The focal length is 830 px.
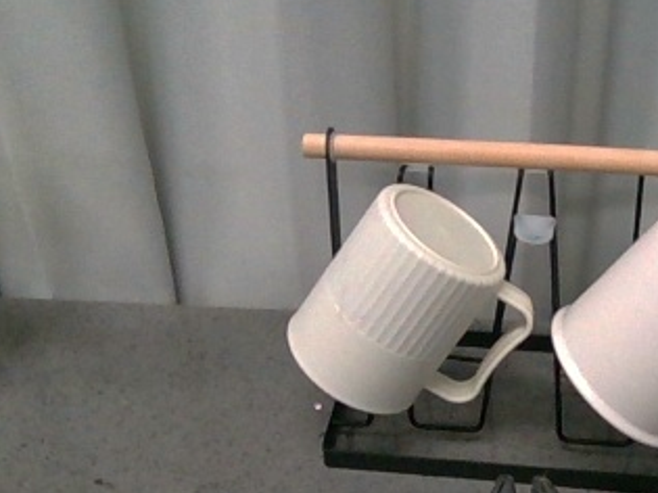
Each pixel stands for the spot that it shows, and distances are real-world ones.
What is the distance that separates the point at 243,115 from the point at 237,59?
3.8 centimetres

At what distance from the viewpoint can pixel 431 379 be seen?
44.6 cm

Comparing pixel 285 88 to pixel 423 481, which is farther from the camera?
pixel 285 88

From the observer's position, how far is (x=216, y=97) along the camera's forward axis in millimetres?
568

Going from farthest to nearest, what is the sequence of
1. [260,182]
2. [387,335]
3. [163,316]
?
[163,316] > [260,182] > [387,335]

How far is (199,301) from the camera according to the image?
65.6 cm

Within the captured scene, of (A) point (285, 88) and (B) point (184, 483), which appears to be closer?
(B) point (184, 483)

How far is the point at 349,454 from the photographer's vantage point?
1.555 ft

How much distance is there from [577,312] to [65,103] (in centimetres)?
36.0

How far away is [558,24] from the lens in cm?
51.3

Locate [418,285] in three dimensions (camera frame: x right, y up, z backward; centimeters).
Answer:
(4.3, -1.9, -39.3)

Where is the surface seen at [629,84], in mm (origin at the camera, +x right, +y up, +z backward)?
(200, 108, -542)

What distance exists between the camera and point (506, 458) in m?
0.47

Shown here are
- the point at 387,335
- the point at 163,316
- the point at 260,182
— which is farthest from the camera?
the point at 163,316

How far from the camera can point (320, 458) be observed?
0.49 metres

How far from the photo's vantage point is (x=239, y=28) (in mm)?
537

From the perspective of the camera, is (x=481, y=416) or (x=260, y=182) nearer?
(x=481, y=416)

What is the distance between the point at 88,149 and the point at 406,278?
0.29 m

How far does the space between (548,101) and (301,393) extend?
0.813ft

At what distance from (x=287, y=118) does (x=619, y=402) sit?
0.941 ft

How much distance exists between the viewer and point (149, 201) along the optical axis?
2.023ft

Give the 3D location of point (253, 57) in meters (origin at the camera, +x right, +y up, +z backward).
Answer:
(-0.045, 0.118, -0.544)

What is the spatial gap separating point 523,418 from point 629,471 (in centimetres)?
7.4
